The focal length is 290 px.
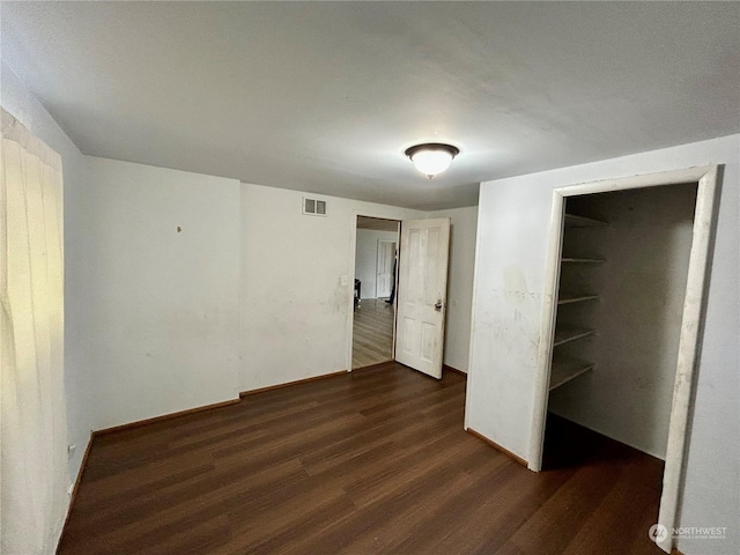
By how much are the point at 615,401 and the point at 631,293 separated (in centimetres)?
102

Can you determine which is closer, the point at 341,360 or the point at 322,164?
the point at 322,164

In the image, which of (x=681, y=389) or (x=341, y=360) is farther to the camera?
(x=341, y=360)

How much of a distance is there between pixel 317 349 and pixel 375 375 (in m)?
0.87

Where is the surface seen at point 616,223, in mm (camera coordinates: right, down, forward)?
(2295, -500, 2676)

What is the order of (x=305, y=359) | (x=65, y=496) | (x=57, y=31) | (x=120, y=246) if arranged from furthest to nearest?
(x=305, y=359) → (x=120, y=246) → (x=65, y=496) → (x=57, y=31)

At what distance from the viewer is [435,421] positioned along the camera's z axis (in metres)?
2.83

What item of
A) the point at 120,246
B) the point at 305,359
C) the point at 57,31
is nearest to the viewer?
the point at 57,31

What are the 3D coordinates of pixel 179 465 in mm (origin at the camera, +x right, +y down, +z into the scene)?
(-1390, 1373, 2104)

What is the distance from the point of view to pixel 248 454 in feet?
7.38

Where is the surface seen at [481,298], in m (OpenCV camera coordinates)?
(1.01, 0.19, 2.61)

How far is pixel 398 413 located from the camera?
295cm

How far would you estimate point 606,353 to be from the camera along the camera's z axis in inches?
108

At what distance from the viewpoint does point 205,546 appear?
4.99 ft

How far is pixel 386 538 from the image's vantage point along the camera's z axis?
1601 millimetres

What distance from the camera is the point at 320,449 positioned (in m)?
2.34

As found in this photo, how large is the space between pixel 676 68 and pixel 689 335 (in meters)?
1.36

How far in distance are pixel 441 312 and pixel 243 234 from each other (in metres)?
2.53

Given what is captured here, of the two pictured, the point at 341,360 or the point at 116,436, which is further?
the point at 341,360

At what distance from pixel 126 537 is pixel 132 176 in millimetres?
2498

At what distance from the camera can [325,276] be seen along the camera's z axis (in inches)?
144

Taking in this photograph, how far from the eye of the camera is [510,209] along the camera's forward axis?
239cm

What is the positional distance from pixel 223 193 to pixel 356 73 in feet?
7.33
